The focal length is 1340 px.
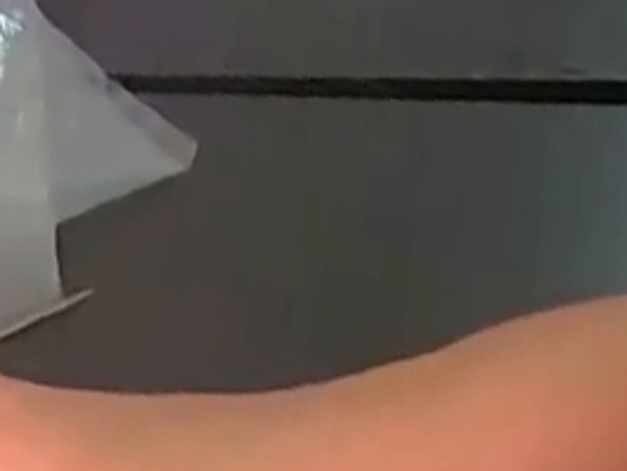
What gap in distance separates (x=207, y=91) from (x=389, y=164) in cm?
7.2

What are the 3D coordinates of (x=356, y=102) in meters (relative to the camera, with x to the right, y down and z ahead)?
(0.015, -0.048, 0.485)

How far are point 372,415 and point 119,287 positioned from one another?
0.704 feet

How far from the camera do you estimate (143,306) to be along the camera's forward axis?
427mm

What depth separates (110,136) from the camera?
1.526 feet

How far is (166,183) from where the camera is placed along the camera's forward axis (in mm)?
451

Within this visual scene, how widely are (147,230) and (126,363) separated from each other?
0.05 meters

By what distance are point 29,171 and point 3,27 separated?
0.251ft

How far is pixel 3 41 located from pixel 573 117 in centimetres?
21.3

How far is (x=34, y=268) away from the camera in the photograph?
421 millimetres

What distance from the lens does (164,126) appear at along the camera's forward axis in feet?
1.53

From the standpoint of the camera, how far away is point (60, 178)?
454mm

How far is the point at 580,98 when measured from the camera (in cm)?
46.9

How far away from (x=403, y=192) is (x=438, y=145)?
0.03 m

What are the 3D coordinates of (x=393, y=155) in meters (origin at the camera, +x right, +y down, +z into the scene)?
(0.030, -0.030, 0.494)

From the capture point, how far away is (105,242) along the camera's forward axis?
1.415 feet

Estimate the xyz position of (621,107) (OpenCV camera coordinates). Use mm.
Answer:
(105, -44, 461)

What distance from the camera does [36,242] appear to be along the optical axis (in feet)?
1.41
